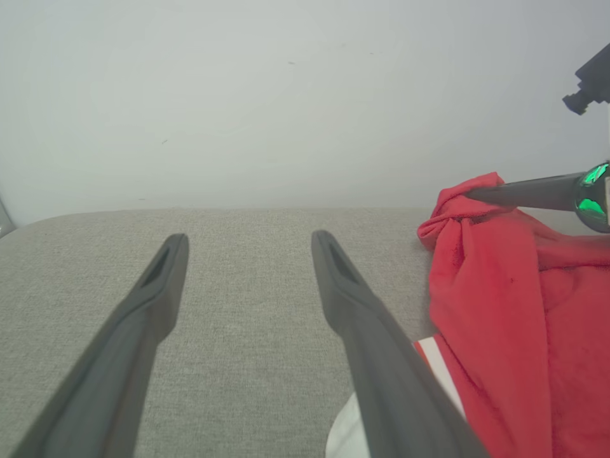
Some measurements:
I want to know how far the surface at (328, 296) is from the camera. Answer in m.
0.087 metres
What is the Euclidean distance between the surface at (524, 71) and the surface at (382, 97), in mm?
216 millimetres
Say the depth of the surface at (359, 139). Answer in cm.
52.8 centimetres
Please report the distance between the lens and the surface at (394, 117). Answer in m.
0.514 metres
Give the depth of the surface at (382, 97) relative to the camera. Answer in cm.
49.5 centimetres
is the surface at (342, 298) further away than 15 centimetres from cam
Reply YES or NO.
NO
